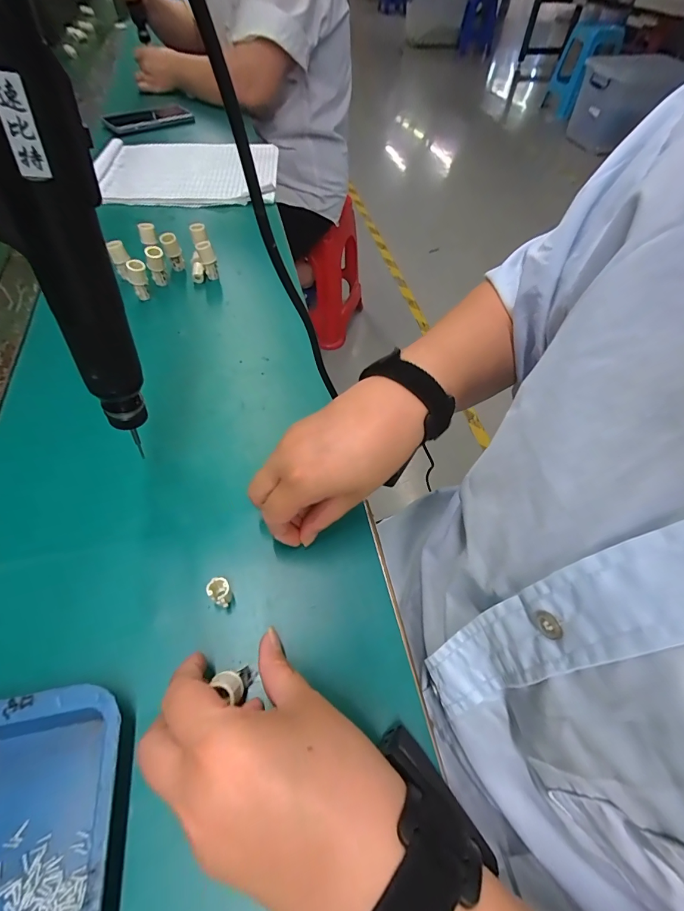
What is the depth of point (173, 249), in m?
0.47
